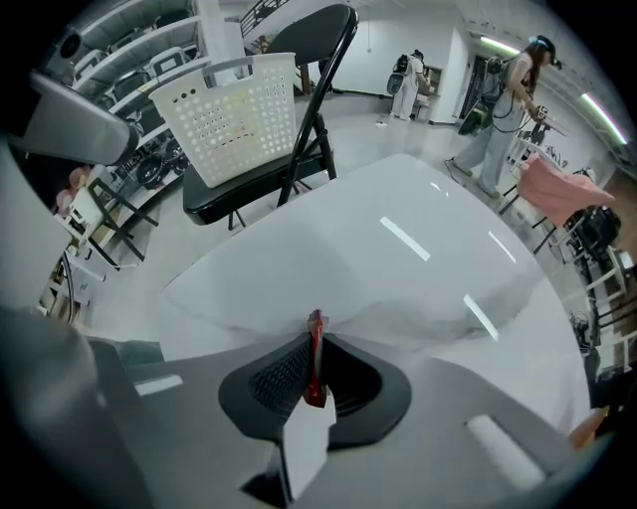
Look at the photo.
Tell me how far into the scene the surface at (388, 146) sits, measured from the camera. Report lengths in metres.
roughly 1.250 m
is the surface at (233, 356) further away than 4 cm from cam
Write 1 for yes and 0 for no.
1
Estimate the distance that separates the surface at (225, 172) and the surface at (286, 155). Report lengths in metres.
roughly 0.140 m
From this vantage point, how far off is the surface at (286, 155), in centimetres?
roughly 30.2 cm
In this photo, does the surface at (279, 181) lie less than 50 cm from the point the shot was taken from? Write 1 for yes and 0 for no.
1
